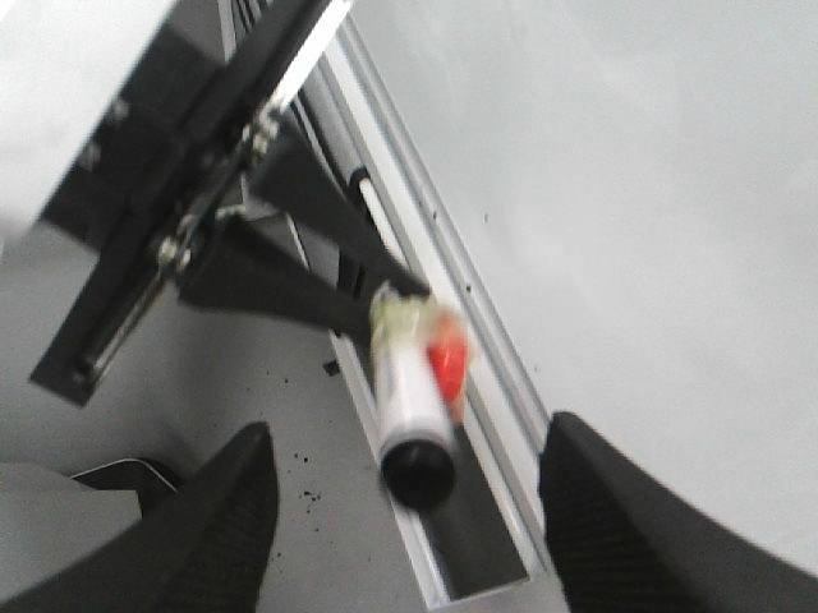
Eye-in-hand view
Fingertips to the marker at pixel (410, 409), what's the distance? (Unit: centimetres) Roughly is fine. 1 centimetre.
